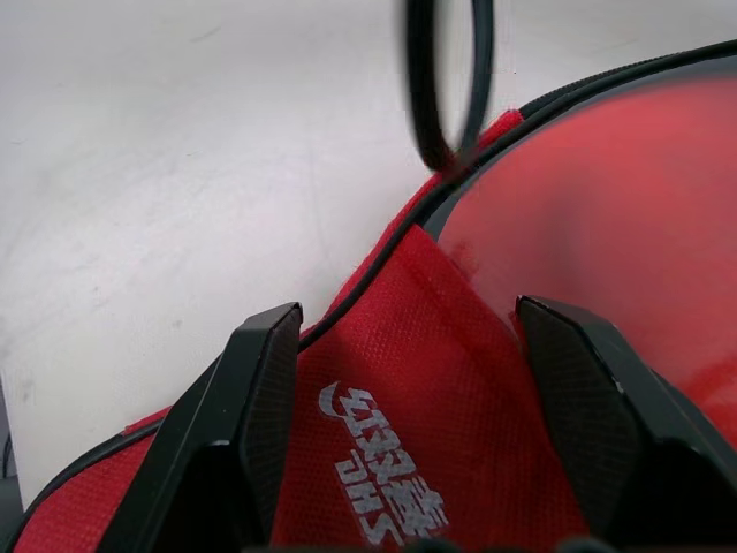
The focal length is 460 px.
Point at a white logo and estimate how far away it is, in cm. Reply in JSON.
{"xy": [393, 483], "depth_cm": 8.7}
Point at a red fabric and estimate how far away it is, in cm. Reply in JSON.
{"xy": [420, 345], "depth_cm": 10.1}
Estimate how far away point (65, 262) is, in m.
0.15
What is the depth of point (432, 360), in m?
0.10
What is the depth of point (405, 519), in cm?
8.3
